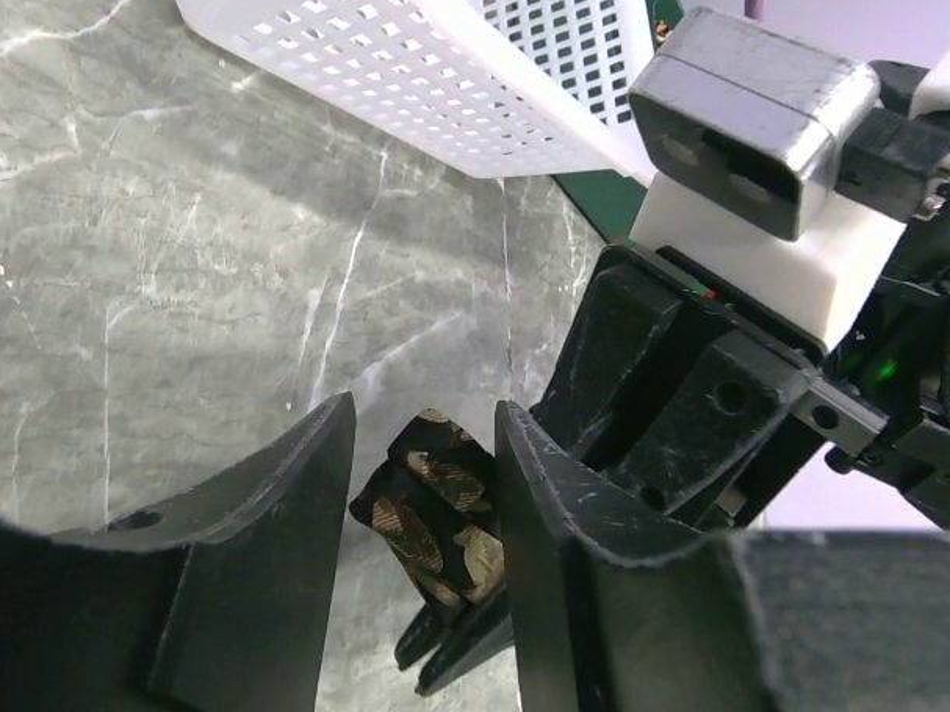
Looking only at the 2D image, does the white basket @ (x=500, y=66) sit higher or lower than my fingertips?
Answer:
Higher.
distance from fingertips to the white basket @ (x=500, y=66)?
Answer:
11.9 centimeters.
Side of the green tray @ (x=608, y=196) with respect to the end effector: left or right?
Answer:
Right.
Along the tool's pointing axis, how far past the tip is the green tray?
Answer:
29.7 centimeters.
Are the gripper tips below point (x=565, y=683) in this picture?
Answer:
No.
